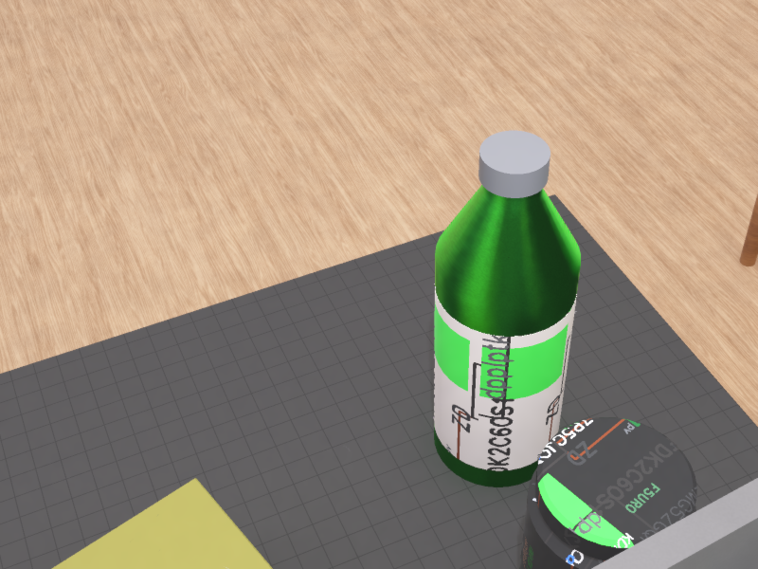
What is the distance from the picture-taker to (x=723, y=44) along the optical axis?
8.244 feet

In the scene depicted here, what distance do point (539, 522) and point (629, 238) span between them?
1657mm

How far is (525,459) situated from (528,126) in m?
1.810

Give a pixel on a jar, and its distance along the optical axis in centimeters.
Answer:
(603, 493), 45.4 centimeters

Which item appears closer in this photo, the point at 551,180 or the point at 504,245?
the point at 504,245

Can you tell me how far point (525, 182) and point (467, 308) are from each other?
6.8 centimetres

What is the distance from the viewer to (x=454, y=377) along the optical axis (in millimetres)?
539

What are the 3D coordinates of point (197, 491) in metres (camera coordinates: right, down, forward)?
(-0.084, 0.096, 0.513)

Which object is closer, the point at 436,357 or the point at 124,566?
the point at 124,566

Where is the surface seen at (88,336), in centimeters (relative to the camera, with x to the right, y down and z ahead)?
(-50.5, 9.0, 192.8)

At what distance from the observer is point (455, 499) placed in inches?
22.86

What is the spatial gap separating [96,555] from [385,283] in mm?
271

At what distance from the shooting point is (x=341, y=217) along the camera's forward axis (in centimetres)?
212.9

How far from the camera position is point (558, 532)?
1.484ft

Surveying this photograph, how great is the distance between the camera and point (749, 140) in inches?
88.96

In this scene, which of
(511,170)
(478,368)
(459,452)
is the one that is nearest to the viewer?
(511,170)

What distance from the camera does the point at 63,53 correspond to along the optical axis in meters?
2.568

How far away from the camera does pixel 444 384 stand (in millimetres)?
552
